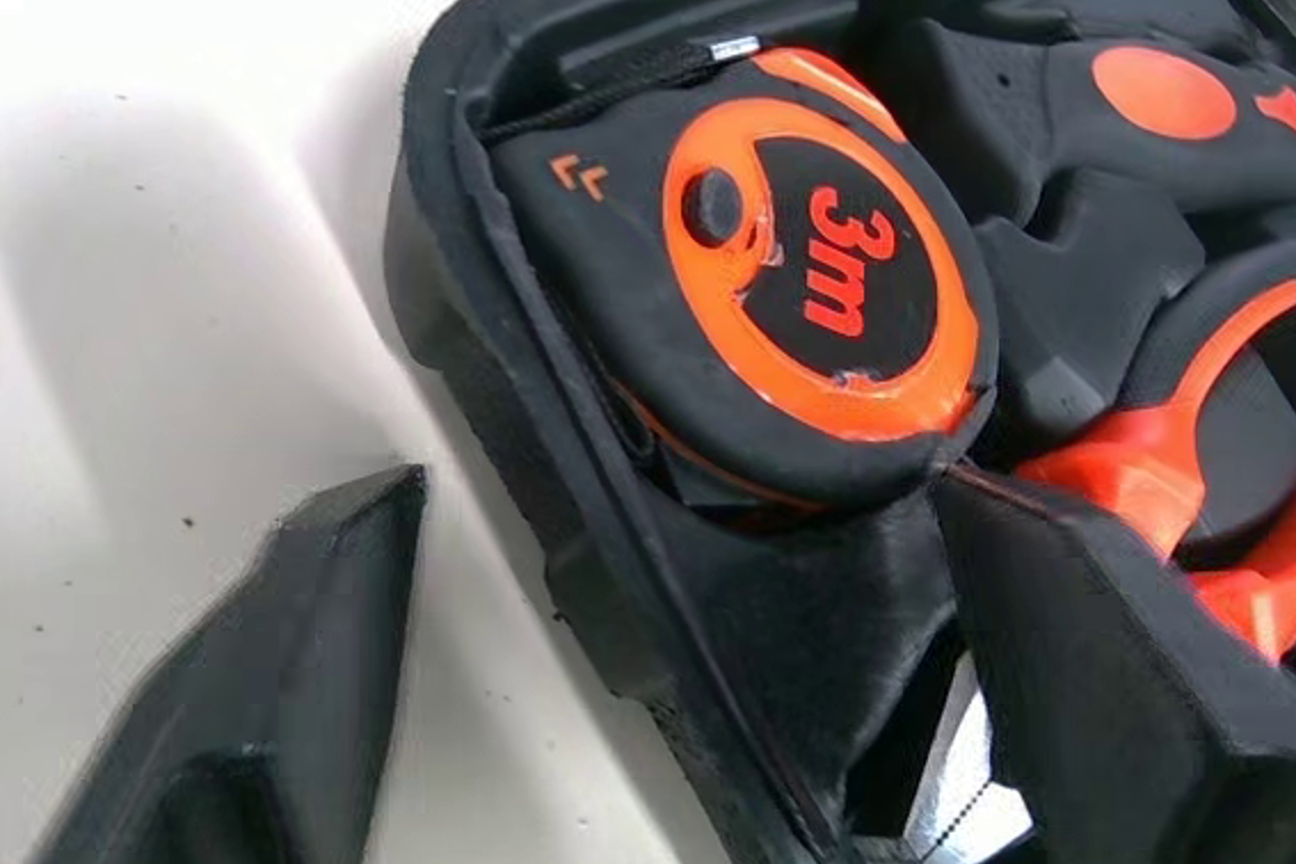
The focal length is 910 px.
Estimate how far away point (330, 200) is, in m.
0.11
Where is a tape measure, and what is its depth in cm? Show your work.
Pixel: (762, 264)
Opposite edges: (653, 93), (909, 488)
Span in pixels = √((909 − 653)² + (488 − 93)²) = 471 px
Actual span ≈ 5.4 cm
Depth = focal length × actual span ÷ span in pixels = 910 × 5.4 ÷ 471 = 10.4 cm
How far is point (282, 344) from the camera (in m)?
0.10
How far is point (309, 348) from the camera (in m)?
0.11
